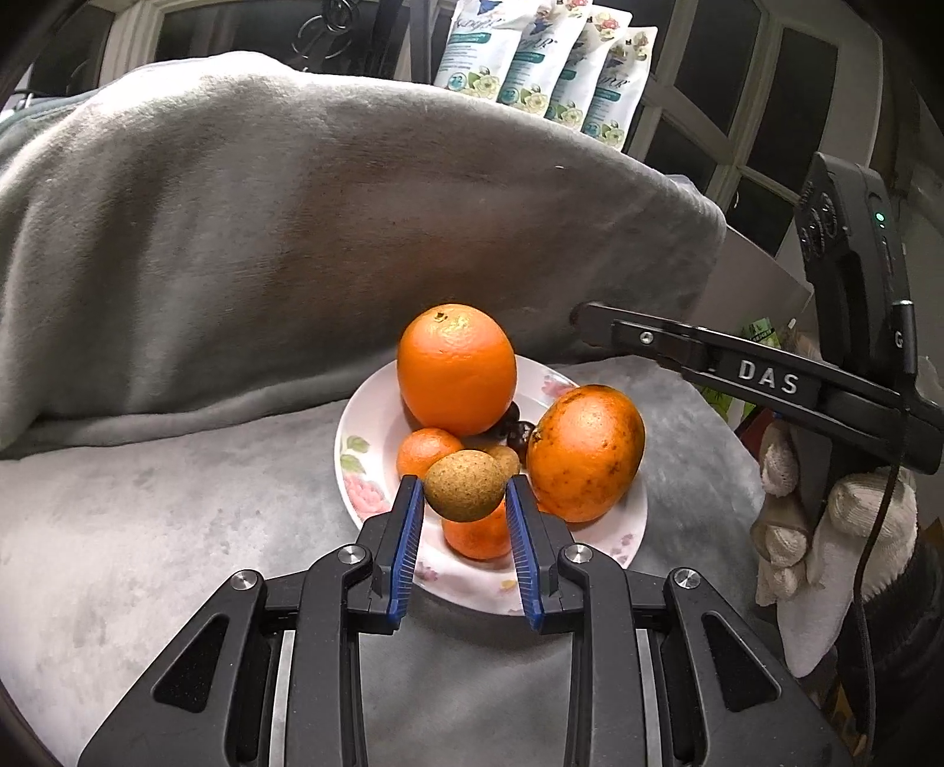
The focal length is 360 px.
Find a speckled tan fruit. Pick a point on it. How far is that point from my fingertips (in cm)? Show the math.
Where the fingertips would meet: at (464, 486), depth: about 13.1 cm
Speckled tan fruit: at (464, 485), depth: about 11.2 cm
Ahead = object depth - fingertip depth = 11.2 - 13.1 = -1.9 cm
Right of the fingertips: about 0.0 cm
Down from the fingertips: about -0.5 cm
Distance = sqrt(ahead^2 + right^2 + down^2) = sqrt((-1.9)^2 + 0.0^2 + (-0.5)^2) = 2.0 cm
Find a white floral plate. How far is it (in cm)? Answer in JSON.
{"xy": [375, 424], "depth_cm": 19.6}
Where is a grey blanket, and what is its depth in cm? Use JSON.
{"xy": [224, 238], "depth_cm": 12.9}
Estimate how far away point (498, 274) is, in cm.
22.7
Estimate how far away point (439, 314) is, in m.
0.176
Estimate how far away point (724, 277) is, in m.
0.385
